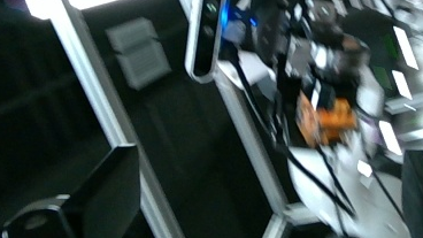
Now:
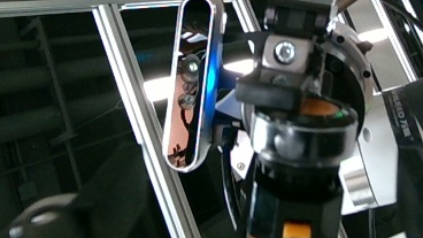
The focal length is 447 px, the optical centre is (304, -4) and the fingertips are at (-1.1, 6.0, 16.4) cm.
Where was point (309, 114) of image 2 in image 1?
[347, 45]
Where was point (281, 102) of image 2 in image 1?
[334, 41]
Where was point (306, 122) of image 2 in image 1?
[346, 50]
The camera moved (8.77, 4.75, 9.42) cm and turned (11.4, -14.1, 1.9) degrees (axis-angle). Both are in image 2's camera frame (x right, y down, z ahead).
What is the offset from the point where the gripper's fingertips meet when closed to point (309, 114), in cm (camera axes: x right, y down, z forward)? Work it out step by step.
Same point in image 1: (347, 45)
Lens distortion: small
With the camera's turn undone = (347, 45) rotated by (-11.4, 14.1, -1.9) degrees = (472, 141)
Parallax in x = 472 − 309 = 163 px
Pixels from centre = 472 − 304 = 168 px
Depth = (focal length × move right − pixels from centre × move ahead) ÷ parallax = (447 × 8.77 − 168 × 9.42) ÷ 163 = (3920.19 − 1582.56) ÷ 163 = 2337.63 ÷ 163 = 14.3 cm
Right of the camera = (x − centre x) × depth ÷ focal length = (309 − 304) × 14.3 ÷ 447 = 0.2 cm
Down from the camera = (y − centre y) × depth ÷ focal length = (114 − (-4)) × 14.3 ÷ 447 = 3.8 cm
Offset = (right, down, depth) − fingertips = (0.2, 3.8, 14.3) − (-1.1, 6.0, 16.4) = (1.3, -2.2, -2.1) cm
Would the fingertips close on that exact spot? no
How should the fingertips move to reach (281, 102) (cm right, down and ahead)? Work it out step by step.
Same point in image 1: (334, 41)
Lens distortion: small
With the camera's turn undone = (334, 41) rotated by (-11.4, 14.1, -1.9) degrees = (456, 136)
Parallax in x = 456 − 281 = 175 px
Pixels from centre = 456 − 304 = 152 px
Depth = (focal length × move right − pixels from centre × move ahead) ÷ parallax = (447 × 8.77 − 152 × 9.42) ÷ 175 = (3920.19 − 1431.84) ÷ 175 = 2488.35 ÷ 175 = 14.2 cm
Right of the camera = (x − centre x) × depth ÷ focal length = (281 − 304) × 14.2 ÷ 447 = -0.7 cm
Down from the camera = (y − centre y) × depth ÷ focal length = (102 − (-4)) × 14.2 ÷ 447 = 3.4 cm
Offset = (right, down, depth) − fingertips = (-0.7, 3.4, 14.2) − (-1.1, 6.0, 16.4) = (0.4, -2.6, -2.2) cm
Would the fingertips close on that exact spot? no
